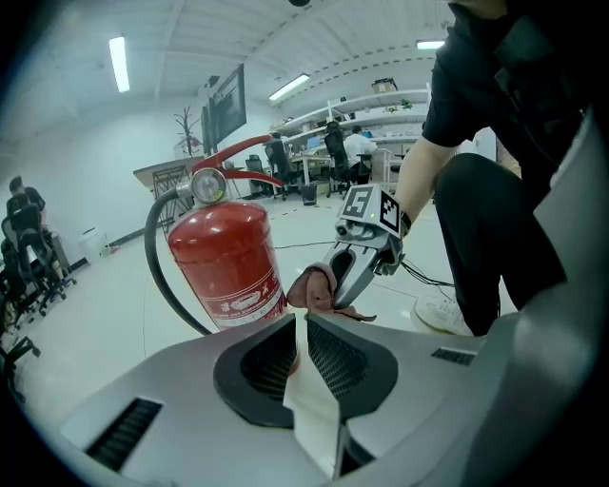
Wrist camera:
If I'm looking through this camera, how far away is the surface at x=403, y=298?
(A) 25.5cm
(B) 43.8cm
(B) 43.8cm
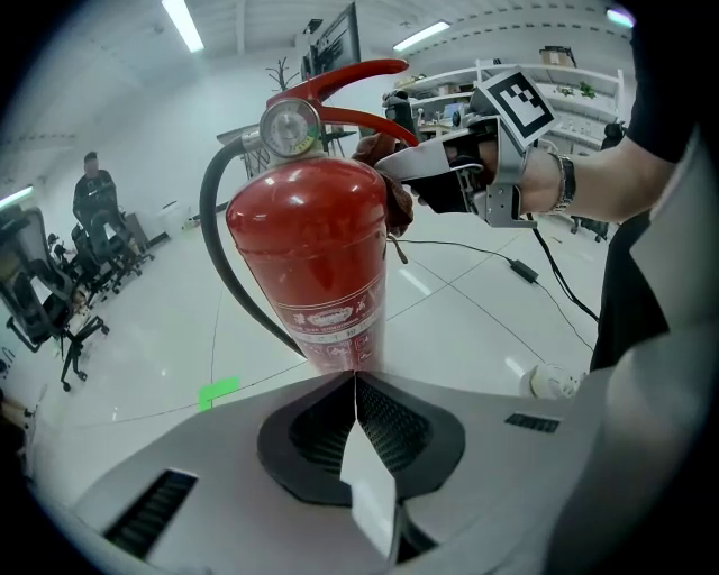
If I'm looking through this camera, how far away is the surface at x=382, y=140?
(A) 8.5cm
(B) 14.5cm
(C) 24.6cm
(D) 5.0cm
(B) 14.5cm
